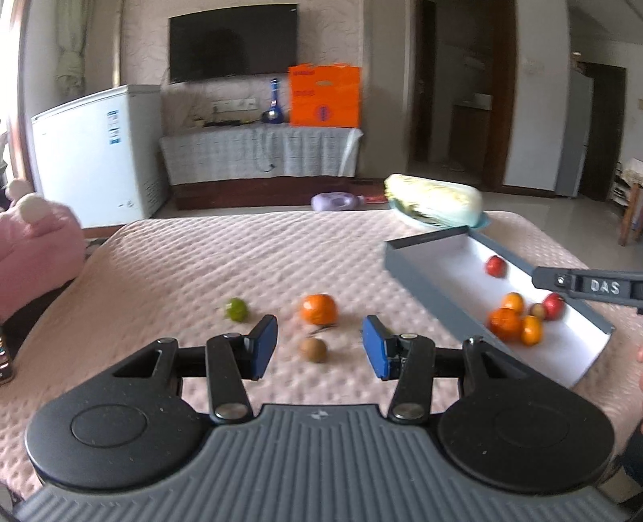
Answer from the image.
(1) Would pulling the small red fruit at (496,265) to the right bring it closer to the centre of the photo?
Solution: no
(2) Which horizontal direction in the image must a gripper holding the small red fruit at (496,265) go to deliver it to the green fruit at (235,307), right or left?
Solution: left
